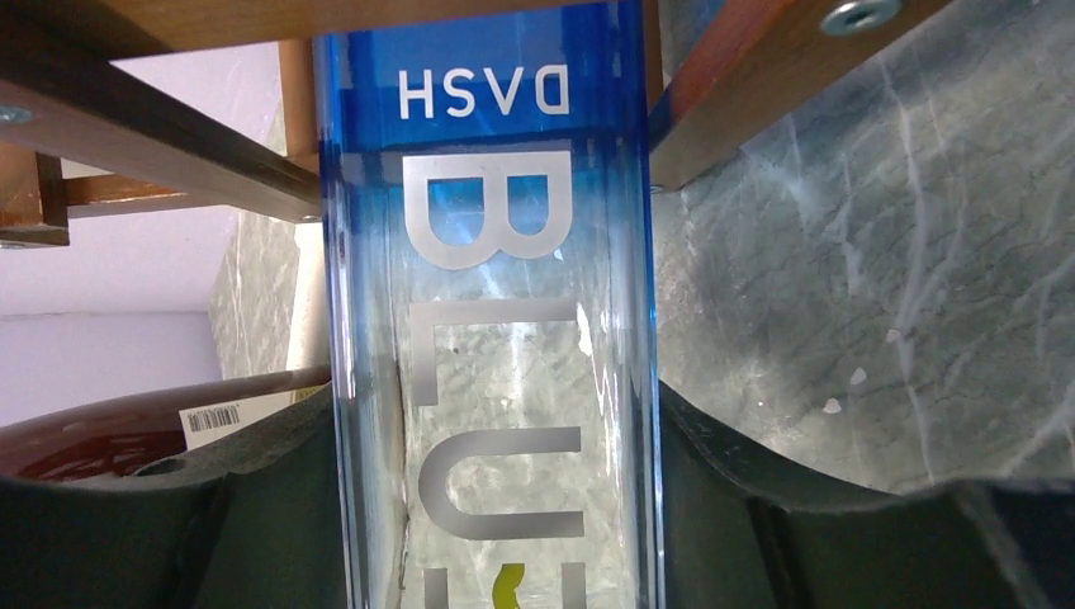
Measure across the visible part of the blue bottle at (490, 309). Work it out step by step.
Actual size ≈ 5.9 cm
Edges: (333, 316), (652, 303)
Apparent size = √((652 - 333)² + (316 - 303)²) = 319 px
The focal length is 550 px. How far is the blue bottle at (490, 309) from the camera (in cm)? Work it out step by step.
Distance = focal length × actual size / apparent size = 550 × 5.9 / 319 = 10.2 cm
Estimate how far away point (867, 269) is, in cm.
13.5
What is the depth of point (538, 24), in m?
0.10
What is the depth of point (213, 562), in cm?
6.2
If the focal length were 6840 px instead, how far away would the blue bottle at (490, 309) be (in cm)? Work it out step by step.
Distance = focal length × actual size / apparent size = 6840 × 5.9 / 319 = 126.5 cm
